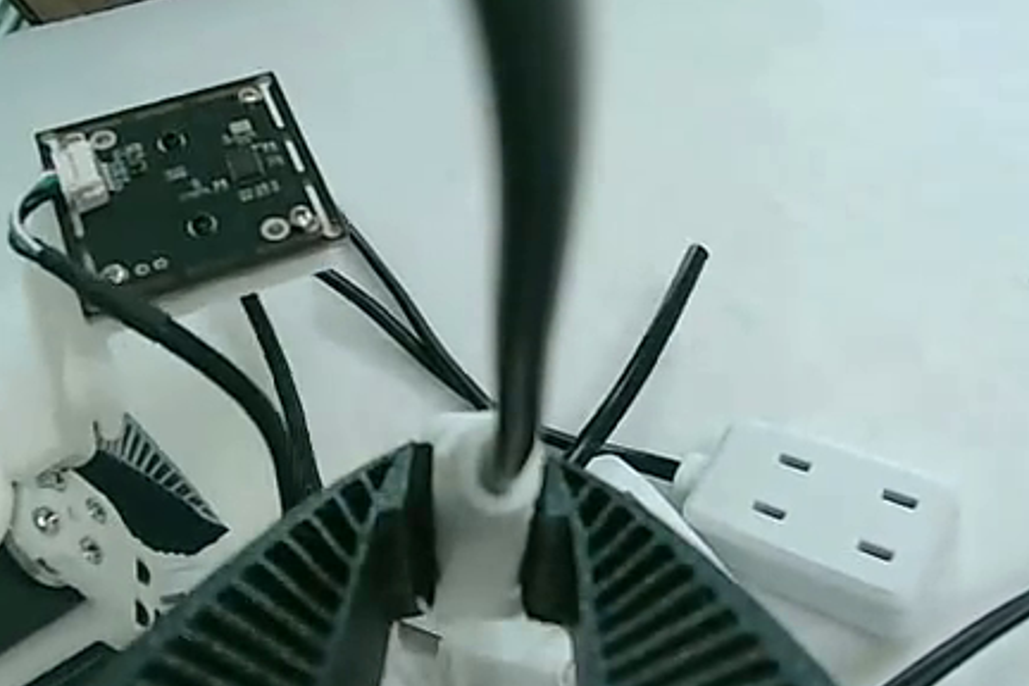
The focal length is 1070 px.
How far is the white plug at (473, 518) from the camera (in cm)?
13.1
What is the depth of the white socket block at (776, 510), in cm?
21.4
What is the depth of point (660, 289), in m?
0.279
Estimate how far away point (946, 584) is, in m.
0.215
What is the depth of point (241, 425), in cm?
29.3
